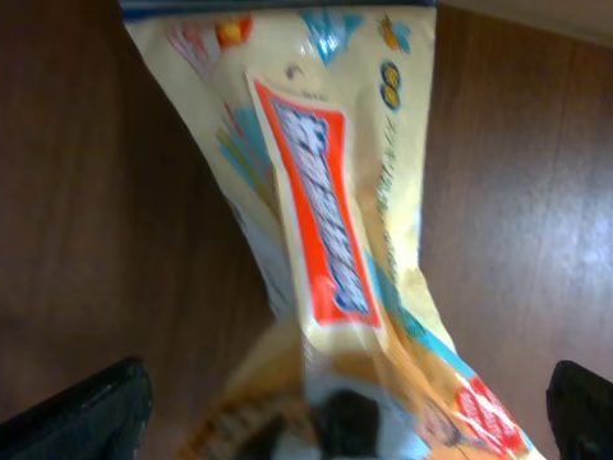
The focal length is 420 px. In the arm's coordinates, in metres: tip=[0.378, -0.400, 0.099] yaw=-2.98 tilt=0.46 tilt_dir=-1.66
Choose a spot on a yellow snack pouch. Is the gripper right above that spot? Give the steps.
Yellow snack pouch: pixel (293, 78)
Spot straight below the gripper: (322, 305)
Gap right in the image ≈ -0.013 m
Gap up in the image ≈ 0.084 m
Image right, in the arm's axes = (cos(yaw), sin(yaw)) = (cos(-2.98), sin(-2.98)) = (-0.987, -0.161)
Image up, in the arm's axes = (-sin(yaw), cos(yaw)) = (0.161, -0.987)
Move = gap right · image right + gap up · image up = -0.013 · (-0.987, -0.161) + 0.084 · (0.161, -0.987) = (0.026, -0.081) m
Goal = tip + move = (0.378, -0.400) + (0.026, -0.081) = (0.404, -0.481) m
Distance to move = √(0.026² + (-0.081)²) = 0.085 m
Lined up (within 0.02 m)? 0.085 ≥ 0.02, so no
